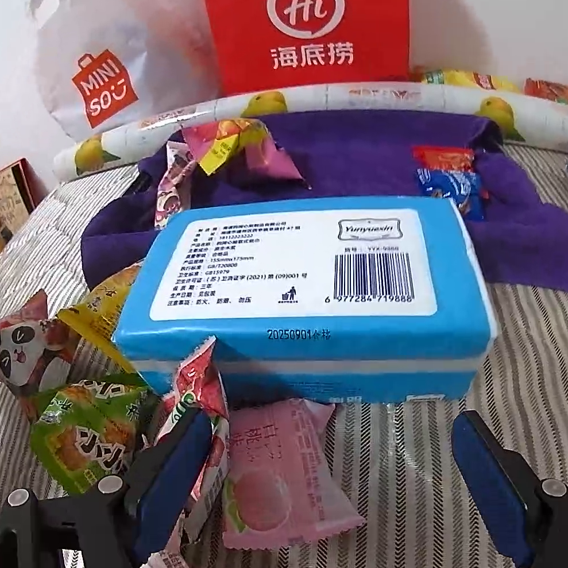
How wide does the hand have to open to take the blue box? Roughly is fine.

9 cm

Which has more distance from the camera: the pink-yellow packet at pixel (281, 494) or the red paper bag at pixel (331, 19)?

the red paper bag

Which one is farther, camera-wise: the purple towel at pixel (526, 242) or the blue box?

the purple towel

